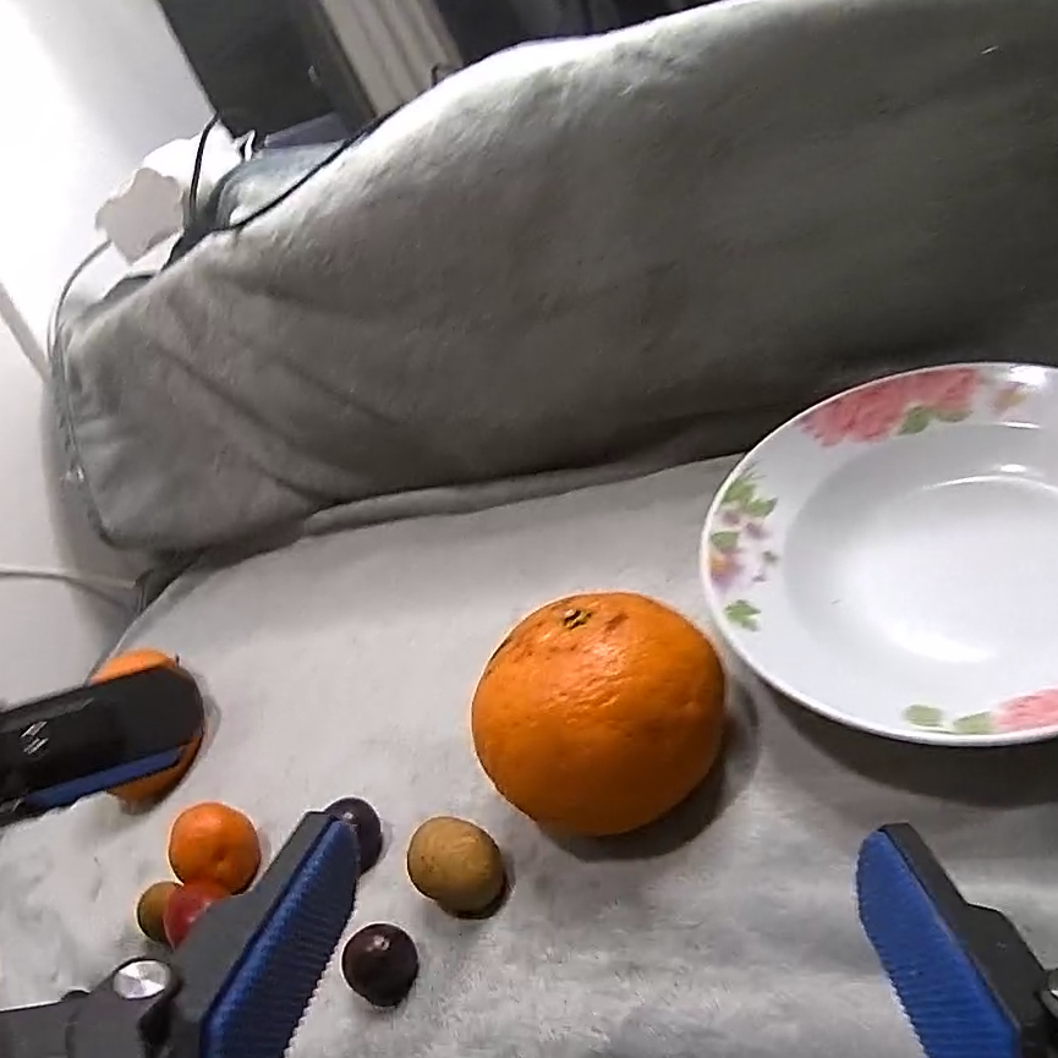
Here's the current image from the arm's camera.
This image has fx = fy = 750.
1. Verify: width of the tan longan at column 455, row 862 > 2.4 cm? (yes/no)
Yes.
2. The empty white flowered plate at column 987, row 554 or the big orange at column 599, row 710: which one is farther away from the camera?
The empty white flowered plate.
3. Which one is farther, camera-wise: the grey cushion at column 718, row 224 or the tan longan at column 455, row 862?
The grey cushion.
